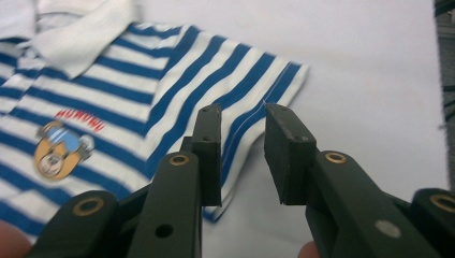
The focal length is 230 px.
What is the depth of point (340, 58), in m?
0.151
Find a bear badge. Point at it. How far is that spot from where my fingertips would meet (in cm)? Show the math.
Where the fingertips would meet: at (245, 142), depth ≈ 11.2 cm
Bear badge: at (56, 151), depth ≈ 14.7 cm
Ahead = object depth − fingertip depth = 14.7 − 11.2 = 3.5 cm
Right of the fingertips ≈ -11.7 cm
Down from the fingertips ≈ 0.7 cm
Distance = √(ahead² + right² + down²) = √(3.5² + (-11.7)² + 0.7²) = 12.2 cm
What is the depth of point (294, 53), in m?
0.157
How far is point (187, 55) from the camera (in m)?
0.169
